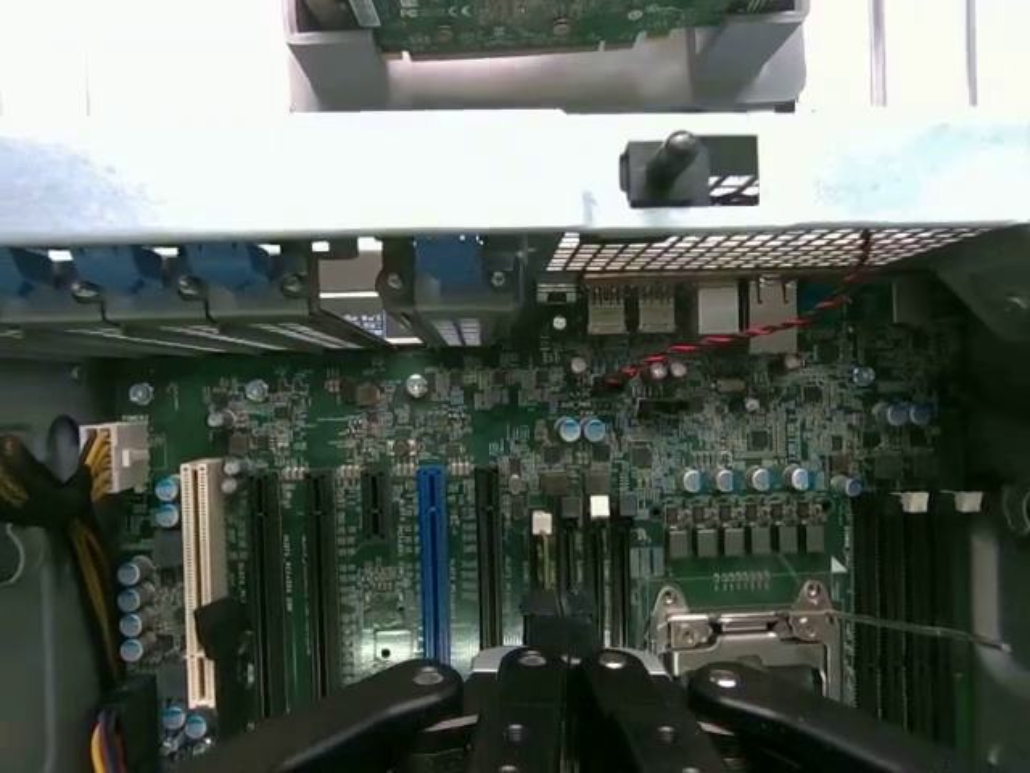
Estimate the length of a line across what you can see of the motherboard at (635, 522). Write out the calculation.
True size ~ 30.1 cm
Endpoints: (122, 537), (923, 515)
Apparent size = sqrt((923 - 122)**2 + (537 - 515)**2) = 801 px
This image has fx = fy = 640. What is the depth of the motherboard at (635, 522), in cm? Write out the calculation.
Depth = focal length * true size / apparent size = 640 * 30.1 / 801 = 24.0 cm
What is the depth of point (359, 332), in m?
0.18
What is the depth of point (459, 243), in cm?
11.4
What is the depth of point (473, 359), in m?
0.24
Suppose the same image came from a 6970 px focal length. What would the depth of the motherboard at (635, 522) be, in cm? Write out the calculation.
Depth = focal length * true size / apparent size = 6970 * 30.1 / 801 = 261.9 cm
